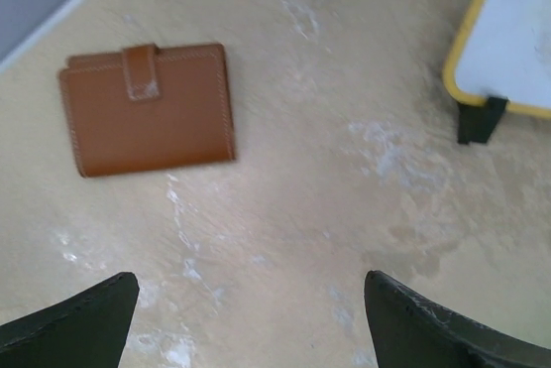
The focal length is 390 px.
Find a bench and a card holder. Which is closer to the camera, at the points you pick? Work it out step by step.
Bench: at (285, 232), depth ≈ 27.6 cm
Card holder: at (147, 108), depth ≈ 24.5 cm
Depths: 24.5 < 27.6
Answer: card holder
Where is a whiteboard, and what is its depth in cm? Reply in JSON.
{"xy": [543, 34], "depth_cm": 22.2}
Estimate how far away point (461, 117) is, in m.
0.263
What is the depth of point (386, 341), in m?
0.121
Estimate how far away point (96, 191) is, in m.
0.270
